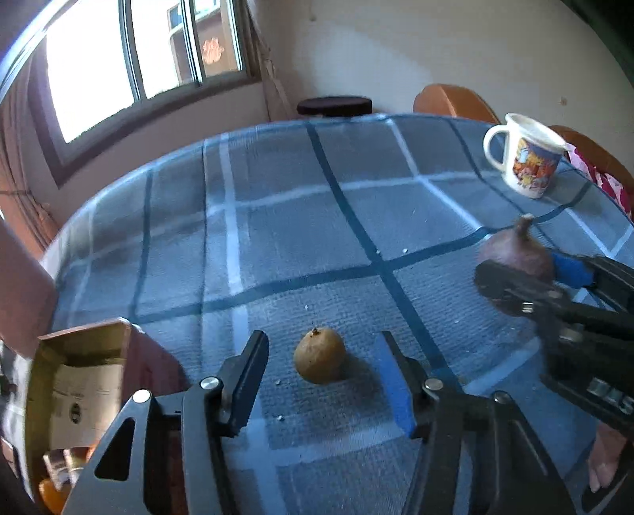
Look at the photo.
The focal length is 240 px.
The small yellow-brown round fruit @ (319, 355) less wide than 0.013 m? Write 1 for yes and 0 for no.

0

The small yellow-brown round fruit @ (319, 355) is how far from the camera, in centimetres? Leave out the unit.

10.9

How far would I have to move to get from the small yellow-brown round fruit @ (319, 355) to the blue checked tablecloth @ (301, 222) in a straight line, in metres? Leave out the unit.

0.123

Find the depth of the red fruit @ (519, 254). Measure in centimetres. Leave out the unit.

8.8

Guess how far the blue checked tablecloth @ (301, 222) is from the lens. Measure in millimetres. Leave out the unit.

201

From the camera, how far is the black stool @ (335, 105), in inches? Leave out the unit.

60.3

